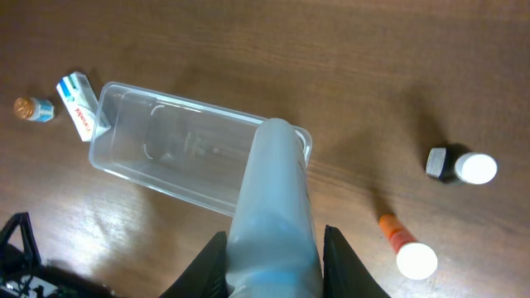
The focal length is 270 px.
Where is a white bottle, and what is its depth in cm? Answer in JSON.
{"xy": [273, 261], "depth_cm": 7.7}
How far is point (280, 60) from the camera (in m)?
0.435
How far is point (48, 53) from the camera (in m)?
0.565
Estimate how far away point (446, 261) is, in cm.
37.3
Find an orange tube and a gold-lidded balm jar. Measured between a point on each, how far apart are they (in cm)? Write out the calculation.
Orange tube: at (398, 235), depth: about 30.6 cm
Gold-lidded balm jar: at (34, 110), depth: about 51.2 cm
Difference across the image: about 62.1 cm
Depth difference = 51.2 - 30.6 = 20.6 cm
Total distance = sqrt(difference across the image^2 + depth difference^2) = sqrt(62.1^2 + 20.6^2) = 65.4 cm
